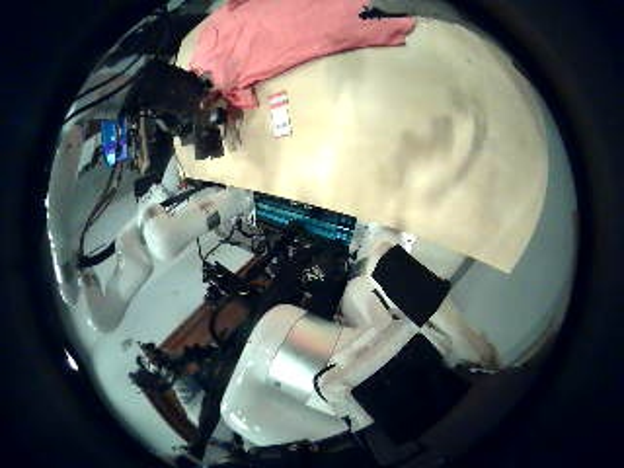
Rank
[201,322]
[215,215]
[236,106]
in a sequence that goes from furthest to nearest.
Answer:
[201,322] > [215,215] > [236,106]

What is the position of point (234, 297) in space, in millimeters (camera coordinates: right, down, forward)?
(-123, 115, 222)

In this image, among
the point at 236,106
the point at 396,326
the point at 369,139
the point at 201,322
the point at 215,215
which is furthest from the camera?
the point at 201,322

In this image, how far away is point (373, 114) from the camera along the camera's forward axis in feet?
0.582

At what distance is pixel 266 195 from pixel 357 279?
1.155 feet

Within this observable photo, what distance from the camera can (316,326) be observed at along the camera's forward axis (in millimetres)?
137

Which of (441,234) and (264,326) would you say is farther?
(441,234)

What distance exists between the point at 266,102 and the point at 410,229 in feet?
1.254

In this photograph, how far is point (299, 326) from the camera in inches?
5.26

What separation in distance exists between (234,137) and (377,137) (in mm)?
330

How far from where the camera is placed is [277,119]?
250 millimetres

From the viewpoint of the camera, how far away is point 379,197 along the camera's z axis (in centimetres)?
24.2

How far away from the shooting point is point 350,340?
0.123 meters

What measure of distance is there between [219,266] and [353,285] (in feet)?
0.806

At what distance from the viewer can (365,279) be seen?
18.1 cm

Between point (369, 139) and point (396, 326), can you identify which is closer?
point (396, 326)

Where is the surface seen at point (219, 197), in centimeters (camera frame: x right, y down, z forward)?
(-25.7, -9.5, 38.7)

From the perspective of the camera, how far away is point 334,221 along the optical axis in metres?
0.369

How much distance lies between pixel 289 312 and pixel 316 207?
27.4cm

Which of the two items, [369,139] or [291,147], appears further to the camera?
[291,147]

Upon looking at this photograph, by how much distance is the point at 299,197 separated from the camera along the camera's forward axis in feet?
1.056

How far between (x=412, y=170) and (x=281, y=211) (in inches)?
13.57

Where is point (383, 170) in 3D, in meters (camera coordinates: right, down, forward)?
(0.126, -0.099, 0.216)
